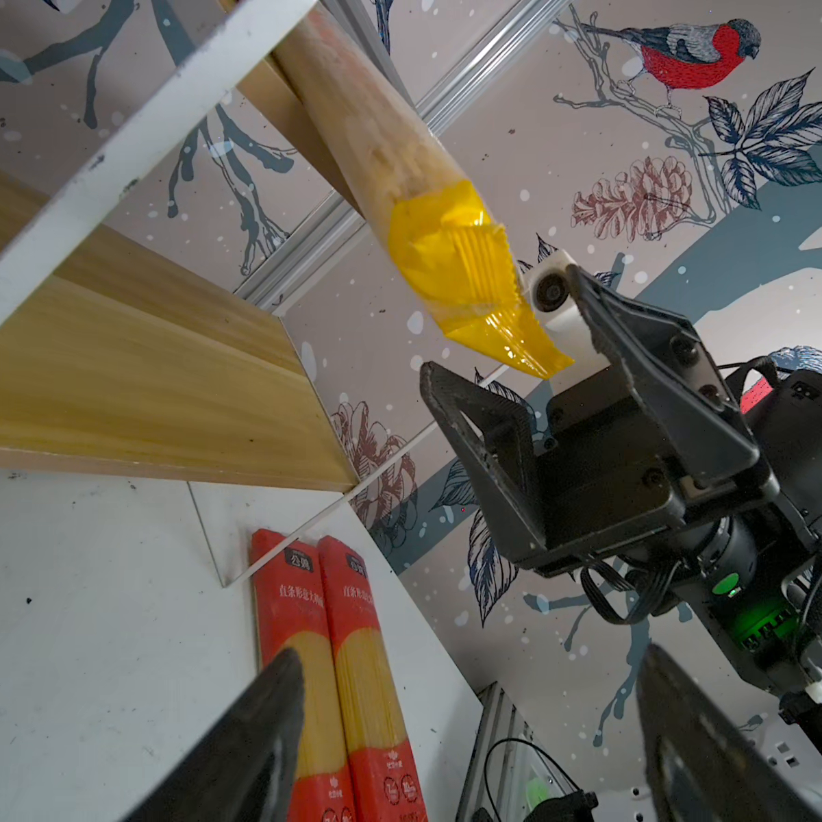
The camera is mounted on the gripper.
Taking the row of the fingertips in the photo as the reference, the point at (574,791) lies below it.
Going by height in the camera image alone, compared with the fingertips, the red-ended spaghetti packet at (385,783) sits lower.
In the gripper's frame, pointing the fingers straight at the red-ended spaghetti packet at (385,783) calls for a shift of 6.9 cm to the left and 37.4 cm down.
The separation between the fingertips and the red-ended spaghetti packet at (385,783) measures 41.3 cm.
